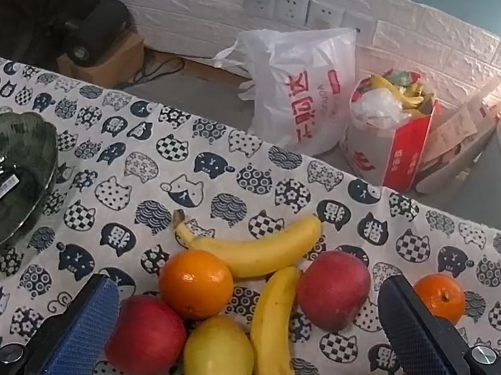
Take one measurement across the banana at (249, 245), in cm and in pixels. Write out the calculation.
Physical size: about 13.4 cm
Endpoints: (182, 243), (312, 247)
Apparent size = sqrt((312 - 182)^2 + (247 - 243)^2) = 130 px
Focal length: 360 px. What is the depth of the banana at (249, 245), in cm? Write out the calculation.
Distance = focal length * physical size / apparent size = 360 * 13.4 / 130 = 37.1 cm
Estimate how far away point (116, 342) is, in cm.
25.5
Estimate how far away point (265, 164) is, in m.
0.424
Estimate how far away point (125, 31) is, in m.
1.059
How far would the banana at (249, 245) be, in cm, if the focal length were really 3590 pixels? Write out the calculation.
Distance = focal length * physical size / apparent size = 3590 * 13.4 / 130 = 370.0 cm
